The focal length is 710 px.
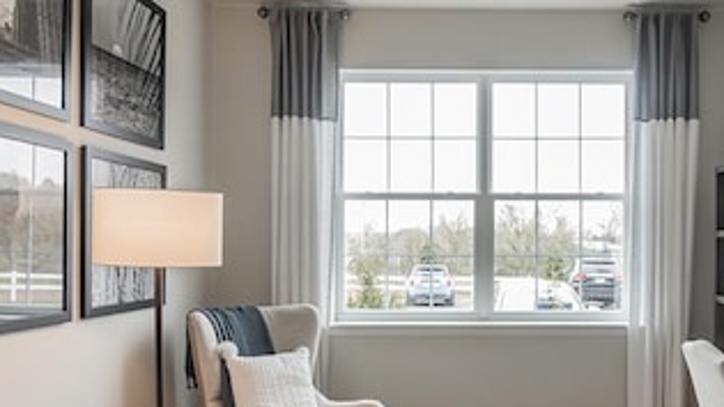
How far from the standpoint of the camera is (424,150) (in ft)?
13.8

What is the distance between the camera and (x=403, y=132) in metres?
4.22

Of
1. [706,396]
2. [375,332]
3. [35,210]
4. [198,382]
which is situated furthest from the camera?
[375,332]

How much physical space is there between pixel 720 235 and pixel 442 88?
1.79 m

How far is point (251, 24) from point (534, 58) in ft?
5.27

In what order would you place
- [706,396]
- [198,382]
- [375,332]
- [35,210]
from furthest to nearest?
1. [375,332]
2. [198,382]
3. [35,210]
4. [706,396]

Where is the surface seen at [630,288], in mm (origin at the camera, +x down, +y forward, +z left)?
(468, 3726, -1497)

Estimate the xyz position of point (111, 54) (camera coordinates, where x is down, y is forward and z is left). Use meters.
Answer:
(-0.60, 3.23, 1.00)

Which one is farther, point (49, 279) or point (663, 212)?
point (663, 212)

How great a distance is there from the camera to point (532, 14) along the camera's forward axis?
4.01 metres

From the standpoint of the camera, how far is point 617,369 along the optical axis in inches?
148

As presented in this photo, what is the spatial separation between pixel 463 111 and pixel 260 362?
1.84 m

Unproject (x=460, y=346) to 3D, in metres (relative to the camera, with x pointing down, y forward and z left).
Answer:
(0.81, 3.94, -0.57)

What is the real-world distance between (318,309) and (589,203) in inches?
65.4

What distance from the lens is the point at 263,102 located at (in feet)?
13.9

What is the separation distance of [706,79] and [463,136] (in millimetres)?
1425

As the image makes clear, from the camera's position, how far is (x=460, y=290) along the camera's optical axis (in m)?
4.09

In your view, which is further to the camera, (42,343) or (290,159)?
(290,159)

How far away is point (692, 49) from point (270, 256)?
2.62m

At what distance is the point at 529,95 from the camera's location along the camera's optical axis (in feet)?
13.5

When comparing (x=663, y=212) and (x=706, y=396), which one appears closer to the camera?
(x=706, y=396)

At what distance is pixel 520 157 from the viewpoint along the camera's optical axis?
4.09 m

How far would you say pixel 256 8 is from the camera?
4259 mm
